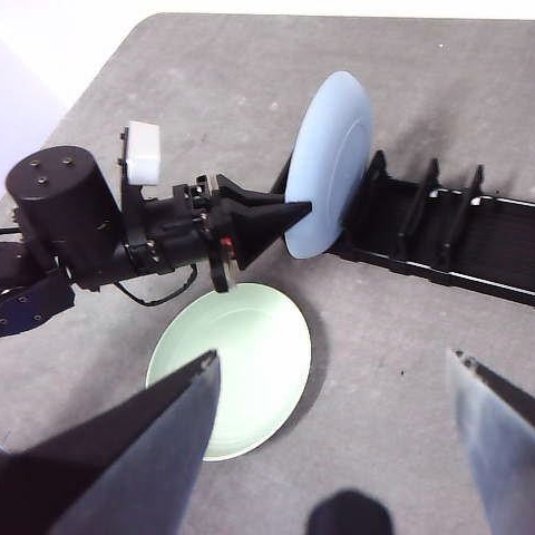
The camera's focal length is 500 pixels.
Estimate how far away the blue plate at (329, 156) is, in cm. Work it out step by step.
True size ~ 19.1 cm
Opposite edges: (296, 258), (355, 79)
Size in the image = sqrt((355 - 296)**2 + (258 - 79)**2) = 188 px
Depth = focal length * true size / size in the image = 500 * 19.1 / 188 = 50.8 cm
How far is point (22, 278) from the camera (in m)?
0.39
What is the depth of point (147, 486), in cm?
8.9
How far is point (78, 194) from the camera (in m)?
0.37
